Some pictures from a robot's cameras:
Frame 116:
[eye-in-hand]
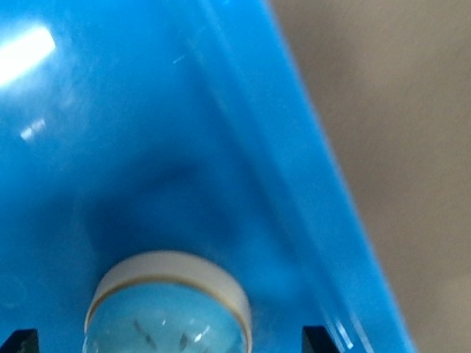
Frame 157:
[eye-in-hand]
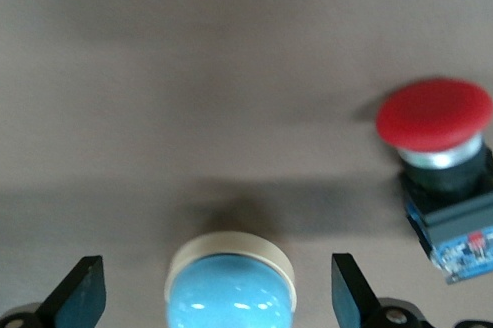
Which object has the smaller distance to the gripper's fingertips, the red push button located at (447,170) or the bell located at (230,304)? The bell
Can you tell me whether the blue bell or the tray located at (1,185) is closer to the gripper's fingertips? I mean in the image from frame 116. The blue bell
